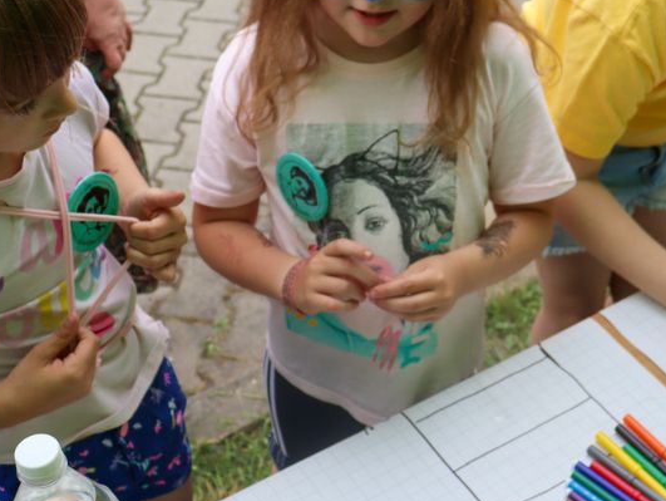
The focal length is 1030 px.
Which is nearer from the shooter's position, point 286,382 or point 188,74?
point 286,382

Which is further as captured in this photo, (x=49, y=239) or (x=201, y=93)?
(x=201, y=93)

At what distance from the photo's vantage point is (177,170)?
3.60 metres

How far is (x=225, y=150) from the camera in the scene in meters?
1.55

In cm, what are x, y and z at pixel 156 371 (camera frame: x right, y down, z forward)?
(-28, 20, 172)

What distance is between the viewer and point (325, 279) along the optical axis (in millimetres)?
1442

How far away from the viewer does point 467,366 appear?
180cm

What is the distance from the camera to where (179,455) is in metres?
1.80

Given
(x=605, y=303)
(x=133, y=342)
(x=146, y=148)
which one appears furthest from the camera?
(x=146, y=148)

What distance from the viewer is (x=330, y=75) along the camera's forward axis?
1492 mm

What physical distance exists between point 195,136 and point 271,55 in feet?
7.58

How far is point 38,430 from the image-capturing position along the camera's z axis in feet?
5.20

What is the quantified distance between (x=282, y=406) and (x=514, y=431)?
484mm

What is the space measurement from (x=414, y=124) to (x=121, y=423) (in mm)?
651

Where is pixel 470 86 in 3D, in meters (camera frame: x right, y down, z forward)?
(0.20, -0.24, 1.47)

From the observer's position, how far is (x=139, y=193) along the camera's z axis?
1.55m

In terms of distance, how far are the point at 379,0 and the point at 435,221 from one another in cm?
37

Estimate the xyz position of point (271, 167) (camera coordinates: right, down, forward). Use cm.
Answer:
(-9, -12, 155)

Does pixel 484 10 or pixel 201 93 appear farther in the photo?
pixel 201 93

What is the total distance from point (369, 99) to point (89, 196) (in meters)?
0.41

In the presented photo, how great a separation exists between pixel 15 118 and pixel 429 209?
0.61 meters

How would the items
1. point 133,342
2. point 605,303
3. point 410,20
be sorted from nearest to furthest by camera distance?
point 410,20
point 133,342
point 605,303

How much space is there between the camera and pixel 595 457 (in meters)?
1.43
